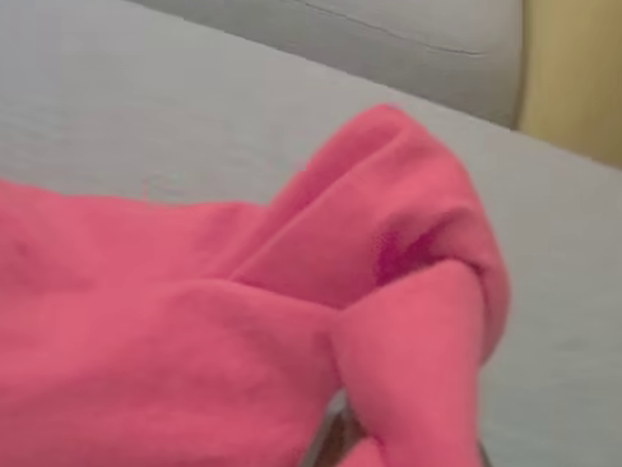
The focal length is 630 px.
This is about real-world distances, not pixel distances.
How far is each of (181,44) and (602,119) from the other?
28.8cm

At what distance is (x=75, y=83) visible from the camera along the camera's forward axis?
0.282 m

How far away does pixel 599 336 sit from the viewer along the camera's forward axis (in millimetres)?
228

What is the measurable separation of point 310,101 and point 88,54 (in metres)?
0.098

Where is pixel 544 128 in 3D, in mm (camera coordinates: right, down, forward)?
(183, -82, 496)

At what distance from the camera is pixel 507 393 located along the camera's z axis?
0.196 m

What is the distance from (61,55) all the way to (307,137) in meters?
0.110

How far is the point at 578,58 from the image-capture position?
1.526ft

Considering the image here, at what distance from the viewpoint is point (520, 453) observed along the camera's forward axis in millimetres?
179

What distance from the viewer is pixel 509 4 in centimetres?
61.0

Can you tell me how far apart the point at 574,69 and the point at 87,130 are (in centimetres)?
35.9

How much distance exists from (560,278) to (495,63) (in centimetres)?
32.6

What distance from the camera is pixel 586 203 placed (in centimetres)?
31.8

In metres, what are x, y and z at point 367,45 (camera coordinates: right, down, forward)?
(0.044, -0.138, 0.502)

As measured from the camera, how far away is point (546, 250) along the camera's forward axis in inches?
10.46

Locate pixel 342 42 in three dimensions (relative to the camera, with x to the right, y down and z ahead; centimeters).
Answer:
(2.5, -13.9, 50.1)

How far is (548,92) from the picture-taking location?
501 mm

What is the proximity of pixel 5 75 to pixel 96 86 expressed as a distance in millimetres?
33
